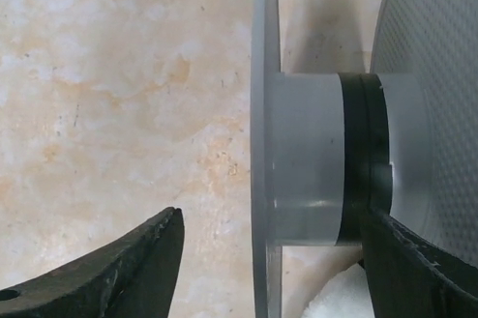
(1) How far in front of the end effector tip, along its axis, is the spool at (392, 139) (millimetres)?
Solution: 28 mm forward.
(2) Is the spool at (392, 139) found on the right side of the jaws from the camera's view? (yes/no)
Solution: yes
